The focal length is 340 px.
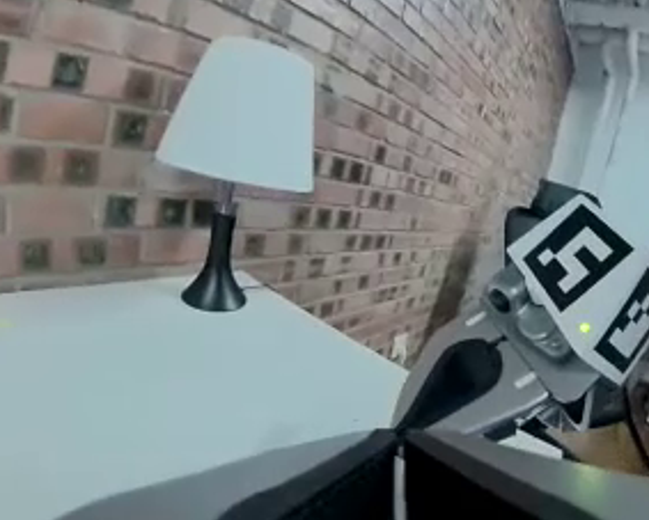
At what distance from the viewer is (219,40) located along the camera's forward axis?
38.1 cm

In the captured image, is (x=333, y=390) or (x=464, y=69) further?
(x=464, y=69)

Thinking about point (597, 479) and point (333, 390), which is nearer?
point (597, 479)

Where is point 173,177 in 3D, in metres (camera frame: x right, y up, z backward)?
(-0.235, 0.126, -0.521)

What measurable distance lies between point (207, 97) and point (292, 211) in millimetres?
355

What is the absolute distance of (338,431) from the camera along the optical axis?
0.984 ft

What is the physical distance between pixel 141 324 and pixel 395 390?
1.044 ft

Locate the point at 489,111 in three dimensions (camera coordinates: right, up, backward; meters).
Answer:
(0.656, 0.621, -1.240)

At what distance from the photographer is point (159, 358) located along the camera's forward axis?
1.173 ft

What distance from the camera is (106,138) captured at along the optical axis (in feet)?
1.420

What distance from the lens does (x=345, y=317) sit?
3.199 feet

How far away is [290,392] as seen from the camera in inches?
13.60

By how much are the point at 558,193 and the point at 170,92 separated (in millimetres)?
1373

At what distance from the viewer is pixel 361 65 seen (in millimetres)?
702

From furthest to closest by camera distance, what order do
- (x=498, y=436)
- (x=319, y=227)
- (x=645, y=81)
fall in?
(x=645, y=81) > (x=319, y=227) > (x=498, y=436)

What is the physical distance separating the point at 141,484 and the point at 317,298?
0.667m

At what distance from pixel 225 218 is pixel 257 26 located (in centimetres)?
32.8

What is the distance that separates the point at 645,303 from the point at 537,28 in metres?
1.975

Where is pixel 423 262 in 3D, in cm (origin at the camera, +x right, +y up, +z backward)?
(36.0, -0.8, -123.0)

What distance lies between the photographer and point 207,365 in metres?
0.366

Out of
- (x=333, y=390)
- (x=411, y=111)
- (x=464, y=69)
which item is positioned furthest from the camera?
(x=464, y=69)

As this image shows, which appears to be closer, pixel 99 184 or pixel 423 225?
pixel 99 184

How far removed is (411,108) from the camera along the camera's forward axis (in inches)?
34.66
